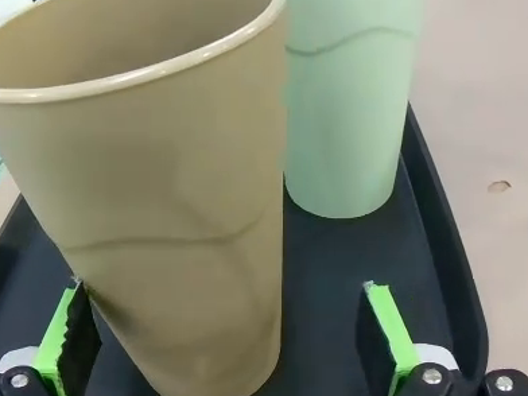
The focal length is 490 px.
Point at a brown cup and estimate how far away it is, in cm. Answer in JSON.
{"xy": [125, 96], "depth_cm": 8.6}
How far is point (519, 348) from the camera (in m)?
0.18
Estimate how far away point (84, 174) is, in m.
0.10
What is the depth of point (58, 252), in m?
0.28
